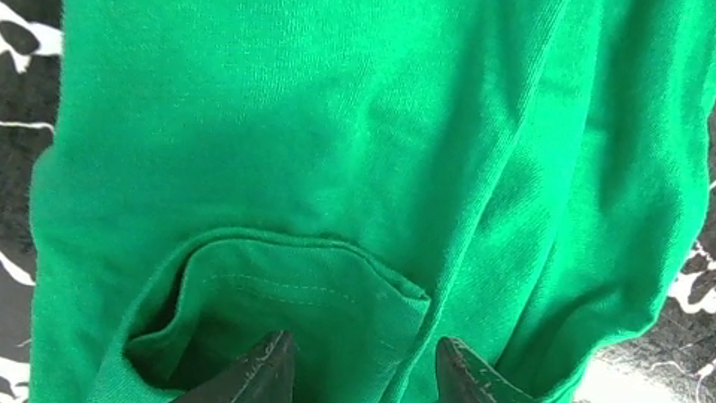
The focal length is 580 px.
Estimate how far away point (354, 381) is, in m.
0.172
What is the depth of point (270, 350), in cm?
12.9
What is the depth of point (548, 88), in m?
0.149
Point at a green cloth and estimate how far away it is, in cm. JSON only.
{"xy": [375, 136], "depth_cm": 14.1}
